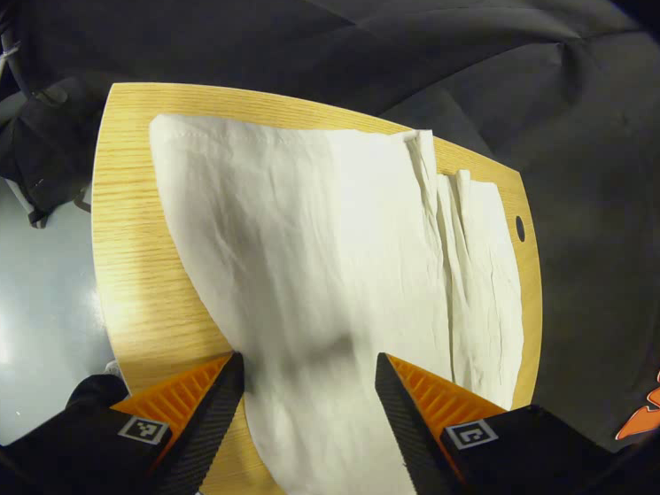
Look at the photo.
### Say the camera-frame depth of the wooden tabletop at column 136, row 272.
about 118 mm

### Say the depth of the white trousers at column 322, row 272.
about 178 mm

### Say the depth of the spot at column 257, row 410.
about 140 mm

